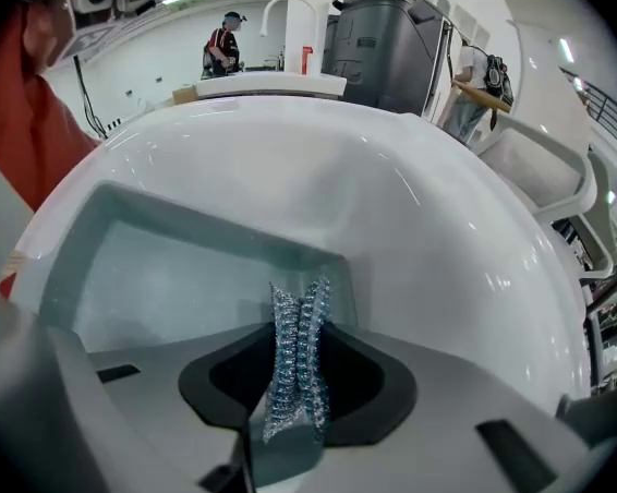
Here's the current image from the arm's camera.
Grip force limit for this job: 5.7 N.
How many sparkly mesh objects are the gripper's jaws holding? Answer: The jaws are holding one sparkly mesh object.
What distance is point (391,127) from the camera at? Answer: Close to 0.147 m.
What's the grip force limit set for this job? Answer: 5.7 N
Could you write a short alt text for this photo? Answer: A gripper holds a sparkly blue and silver mesh object over a white surface with a grey-green tray on it.
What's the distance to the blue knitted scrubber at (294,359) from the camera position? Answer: About 0.084 m.
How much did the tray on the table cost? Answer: The photo can't tell me that.
